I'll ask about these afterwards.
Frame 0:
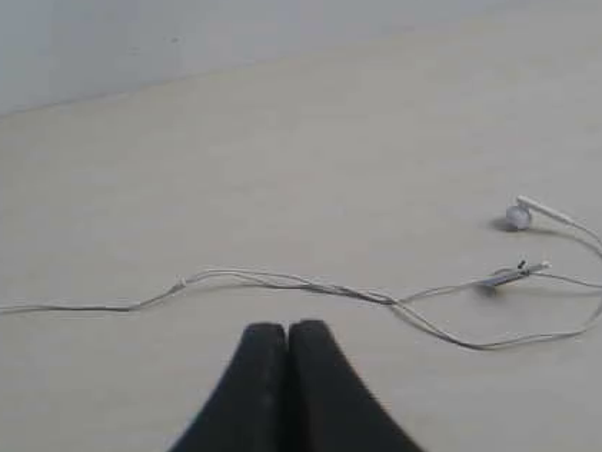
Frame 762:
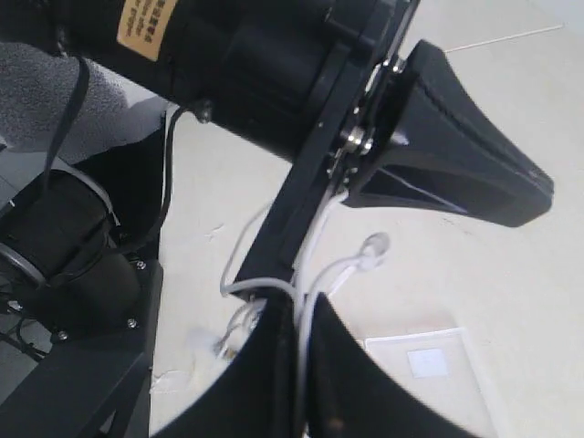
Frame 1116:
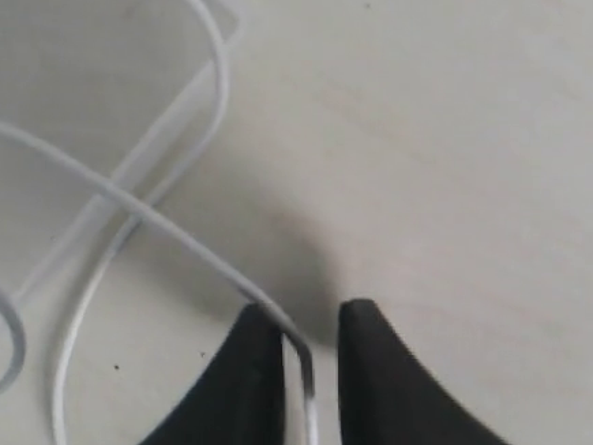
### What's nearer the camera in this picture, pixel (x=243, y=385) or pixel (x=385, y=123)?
Pixel (x=243, y=385)

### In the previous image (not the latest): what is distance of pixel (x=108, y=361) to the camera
17.3 in

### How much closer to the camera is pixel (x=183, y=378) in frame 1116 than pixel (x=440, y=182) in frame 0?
13.0 in

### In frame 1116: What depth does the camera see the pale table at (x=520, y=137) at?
4.6 in

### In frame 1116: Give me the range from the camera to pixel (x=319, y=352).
5.4 in

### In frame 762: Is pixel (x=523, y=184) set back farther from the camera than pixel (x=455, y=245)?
Nope

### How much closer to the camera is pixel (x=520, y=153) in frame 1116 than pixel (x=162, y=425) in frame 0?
9.3 in

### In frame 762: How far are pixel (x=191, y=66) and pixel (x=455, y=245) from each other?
16.7 in

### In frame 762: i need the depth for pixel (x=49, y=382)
17.5 in

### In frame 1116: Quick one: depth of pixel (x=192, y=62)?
4.9 in

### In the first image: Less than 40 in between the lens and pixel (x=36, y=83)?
Yep

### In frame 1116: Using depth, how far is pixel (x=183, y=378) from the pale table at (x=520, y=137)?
3.3 in

